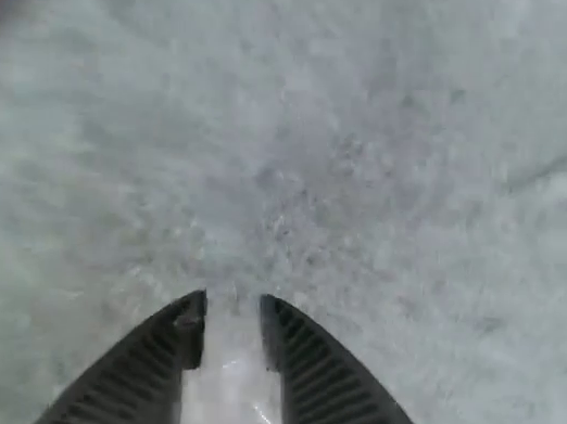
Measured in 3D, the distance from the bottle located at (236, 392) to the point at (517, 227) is 8.0 in.
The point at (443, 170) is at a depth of 11.6 in.
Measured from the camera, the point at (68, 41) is 8.7 in away.
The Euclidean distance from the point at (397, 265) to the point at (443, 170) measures 2.5 in.
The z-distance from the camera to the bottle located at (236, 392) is 10.4 in.
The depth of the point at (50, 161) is 8.7 in.
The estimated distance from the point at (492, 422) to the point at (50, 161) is 12.5 in.
